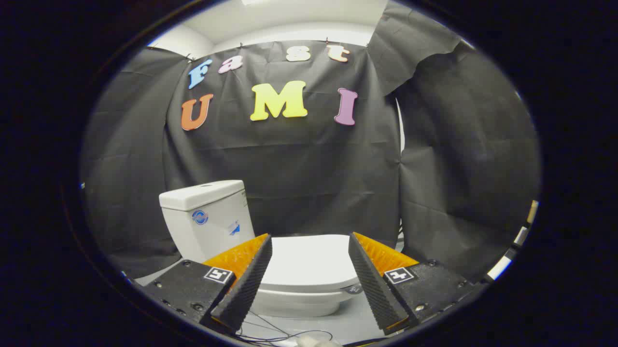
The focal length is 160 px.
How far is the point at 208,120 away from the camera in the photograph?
3.063ft

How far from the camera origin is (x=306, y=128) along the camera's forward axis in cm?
100.4

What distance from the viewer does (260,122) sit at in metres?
0.971

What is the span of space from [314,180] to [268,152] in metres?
0.393

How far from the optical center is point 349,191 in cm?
111.3

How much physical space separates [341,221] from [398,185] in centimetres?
52.8

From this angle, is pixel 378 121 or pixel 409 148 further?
pixel 378 121

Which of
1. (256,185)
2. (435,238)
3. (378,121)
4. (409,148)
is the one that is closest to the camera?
(435,238)

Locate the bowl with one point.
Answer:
(299,301)

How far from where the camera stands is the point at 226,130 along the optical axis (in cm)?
96.4

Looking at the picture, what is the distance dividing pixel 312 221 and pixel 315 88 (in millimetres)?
1146

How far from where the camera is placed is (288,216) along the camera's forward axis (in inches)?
44.54

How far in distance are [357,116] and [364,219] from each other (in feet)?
2.848

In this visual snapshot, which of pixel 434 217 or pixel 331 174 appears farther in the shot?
pixel 331 174

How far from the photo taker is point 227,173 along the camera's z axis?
1025mm

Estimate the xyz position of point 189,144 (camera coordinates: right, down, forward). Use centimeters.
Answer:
(-102.5, -29.2, 94.6)

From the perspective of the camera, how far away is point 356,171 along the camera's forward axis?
1086mm

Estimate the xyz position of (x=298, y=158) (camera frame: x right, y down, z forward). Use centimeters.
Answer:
(-10.1, -13.6, 105.6)

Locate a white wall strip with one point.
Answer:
(499,267)
